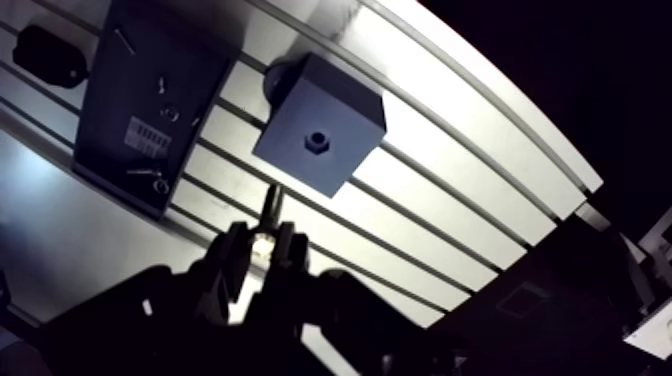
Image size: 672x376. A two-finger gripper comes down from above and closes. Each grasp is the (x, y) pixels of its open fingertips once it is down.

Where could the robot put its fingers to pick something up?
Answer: [[191, 100], [223, 115]]

